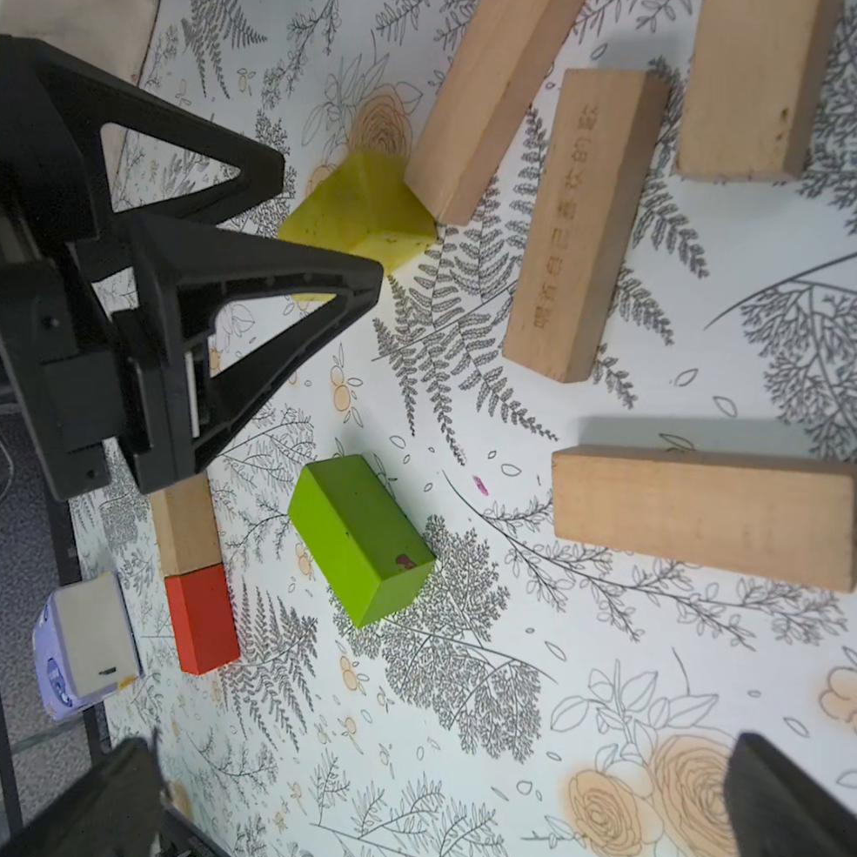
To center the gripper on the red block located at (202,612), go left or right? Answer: My answer: left.
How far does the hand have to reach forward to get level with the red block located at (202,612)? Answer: Roughly 22.4 cm.
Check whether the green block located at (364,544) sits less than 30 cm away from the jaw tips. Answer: yes
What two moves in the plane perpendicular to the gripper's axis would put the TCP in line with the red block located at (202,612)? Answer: The alignment correction needed for the red block located at (202,612) in the tool frame is 15.1 cm to the left and 17.6 cm down.
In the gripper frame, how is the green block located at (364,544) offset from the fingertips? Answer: The gripper should go 2.9 cm to the left, 5.1 cm down and 12.5 cm forward.
